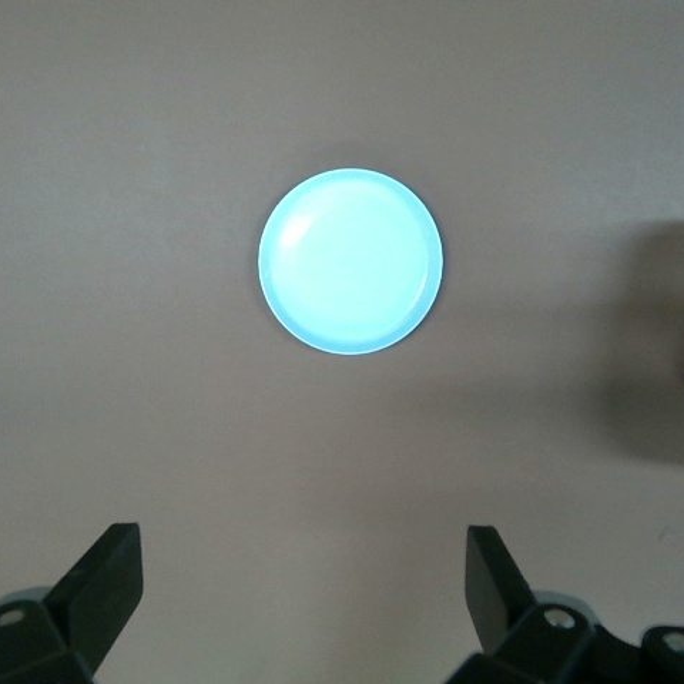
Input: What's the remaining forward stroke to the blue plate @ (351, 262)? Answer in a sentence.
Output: The approach-axis offset between the TCP and the blue plate @ (351, 262) is 16.3 inches.
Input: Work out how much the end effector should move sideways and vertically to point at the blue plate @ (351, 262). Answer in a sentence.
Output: Lining up the fingers on the blue plate @ (351, 262) means moving them 0.9 inches to the right and 4.5 inches up.
